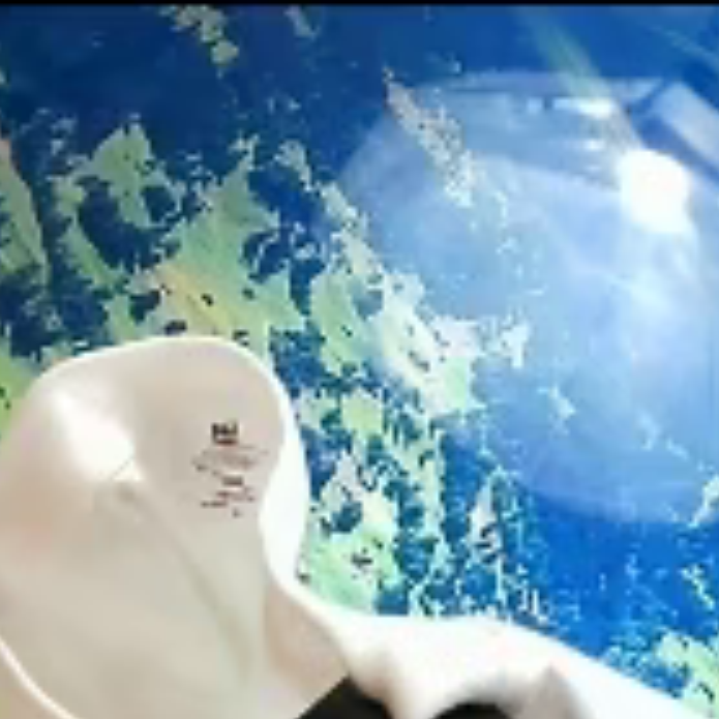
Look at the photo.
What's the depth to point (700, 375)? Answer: approx. 498 millimetres
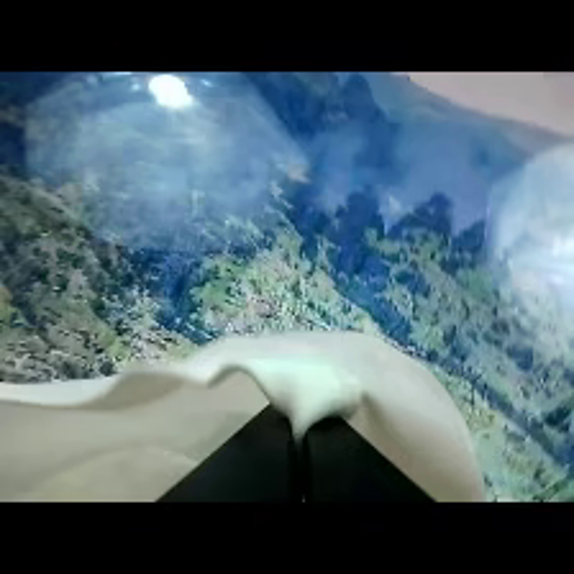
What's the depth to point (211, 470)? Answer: approx. 115 millimetres
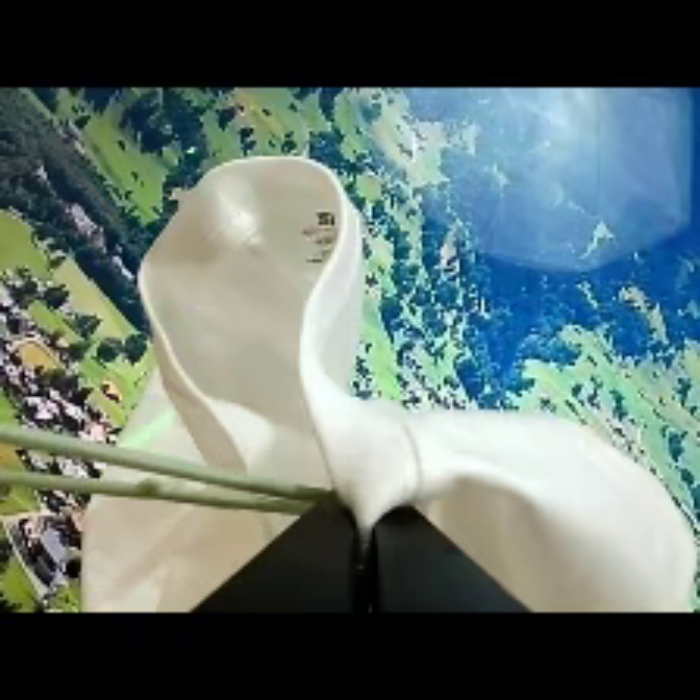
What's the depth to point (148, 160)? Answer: approx. 348 millimetres
